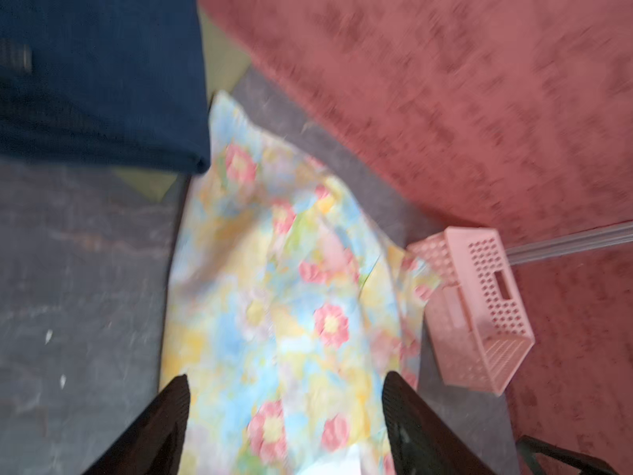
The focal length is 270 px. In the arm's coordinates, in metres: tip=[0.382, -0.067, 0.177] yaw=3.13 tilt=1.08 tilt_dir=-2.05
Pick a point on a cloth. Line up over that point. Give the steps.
Cloth: at (298, 301)
Where the gripper would land: (153, 377)
Offset right in the picture ≈ 0.132 m
Offset up in the picture ≈ 0.070 m
Picture right, in the arm's axes = (cos(yaw), sin(yaw)) = (cos(3.13), sin(3.13)) = (-1.000, 0.012)
Picture up, in the arm's axes = (-sin(yaw), cos(yaw)) = (-0.012, -1.000)
Move = offset right * picture right + offset up * picture up = 0.132 * (-1.000, 0.012) + 0.070 * (-0.012, -1.000) = (-0.133, -0.068) m
New position = tip + move = (0.382, -0.067) + (-0.133, -0.068) = (0.249, -0.135) m
Length of the move = sqrt((-0.133)^2 + (-0.068)^2) = 0.149 m
Lined up before the move (within 0.02 m)? 0.149 >= 0.02, so no
